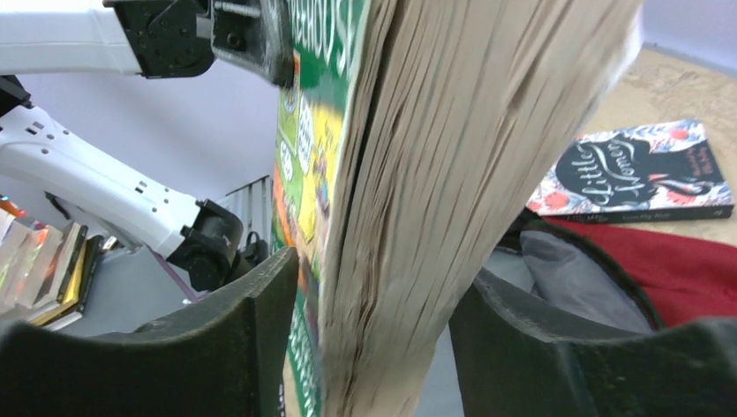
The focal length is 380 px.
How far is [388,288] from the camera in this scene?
86 mm

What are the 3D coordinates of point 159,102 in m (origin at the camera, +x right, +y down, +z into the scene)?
(-0.351, -0.178, 0.646)

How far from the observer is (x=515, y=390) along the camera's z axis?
0.07 meters

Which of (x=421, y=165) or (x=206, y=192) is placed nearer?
(x=421, y=165)

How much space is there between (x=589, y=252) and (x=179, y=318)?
0.35 metres

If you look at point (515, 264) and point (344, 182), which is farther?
point (515, 264)

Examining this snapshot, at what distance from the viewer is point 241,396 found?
82 millimetres

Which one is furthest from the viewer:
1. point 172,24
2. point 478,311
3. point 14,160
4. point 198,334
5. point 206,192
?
point 206,192

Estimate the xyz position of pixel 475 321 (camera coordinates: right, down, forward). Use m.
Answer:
(0.027, 0.028, 0.095)

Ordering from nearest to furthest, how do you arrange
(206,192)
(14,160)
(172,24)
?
(172,24)
(14,160)
(206,192)

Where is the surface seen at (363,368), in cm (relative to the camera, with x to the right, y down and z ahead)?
(-0.1, 4.3, 10.3)

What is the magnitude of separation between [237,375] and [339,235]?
36 millimetres

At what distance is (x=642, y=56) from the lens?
0.62 metres

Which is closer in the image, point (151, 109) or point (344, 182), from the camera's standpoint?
point (344, 182)

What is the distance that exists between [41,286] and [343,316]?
820mm

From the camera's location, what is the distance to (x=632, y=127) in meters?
0.47

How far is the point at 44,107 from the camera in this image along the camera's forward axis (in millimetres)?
610

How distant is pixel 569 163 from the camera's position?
477mm

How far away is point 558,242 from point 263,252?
0.43 meters

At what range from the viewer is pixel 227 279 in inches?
19.04

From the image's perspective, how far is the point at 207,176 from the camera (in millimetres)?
759

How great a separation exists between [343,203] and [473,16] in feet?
0.12

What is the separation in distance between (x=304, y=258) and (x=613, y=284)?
0.967 ft
